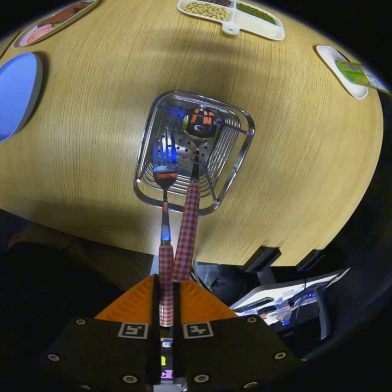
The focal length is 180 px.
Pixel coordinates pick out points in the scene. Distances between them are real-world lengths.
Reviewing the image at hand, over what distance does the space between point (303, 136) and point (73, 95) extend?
324 mm

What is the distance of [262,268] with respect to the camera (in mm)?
330

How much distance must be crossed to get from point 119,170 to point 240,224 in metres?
0.213

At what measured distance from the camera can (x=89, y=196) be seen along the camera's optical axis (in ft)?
0.826

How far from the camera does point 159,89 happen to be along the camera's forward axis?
0.173 metres

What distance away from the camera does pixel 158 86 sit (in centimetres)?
17.1

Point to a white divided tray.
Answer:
(250, 23)

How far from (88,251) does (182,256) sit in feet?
0.956

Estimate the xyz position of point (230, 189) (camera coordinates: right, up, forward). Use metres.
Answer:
(0.050, 0.010, 0.253)

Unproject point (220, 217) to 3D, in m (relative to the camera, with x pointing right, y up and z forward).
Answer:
(0.040, -0.039, 0.282)

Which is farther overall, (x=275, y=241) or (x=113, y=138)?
(x=275, y=241)

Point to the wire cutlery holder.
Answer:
(189,150)

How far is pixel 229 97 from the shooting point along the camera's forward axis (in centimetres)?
18.3

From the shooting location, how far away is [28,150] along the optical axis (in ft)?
0.629

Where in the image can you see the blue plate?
[10,95]

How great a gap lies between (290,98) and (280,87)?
0.022 meters

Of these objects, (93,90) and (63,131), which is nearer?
(93,90)

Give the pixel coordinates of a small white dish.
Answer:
(331, 60)

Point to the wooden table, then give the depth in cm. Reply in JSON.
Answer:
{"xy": [86, 164], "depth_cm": 22.0}

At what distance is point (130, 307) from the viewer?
80 mm

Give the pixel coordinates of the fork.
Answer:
(165, 218)

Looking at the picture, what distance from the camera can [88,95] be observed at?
16.5cm

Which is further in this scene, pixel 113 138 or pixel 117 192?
pixel 117 192
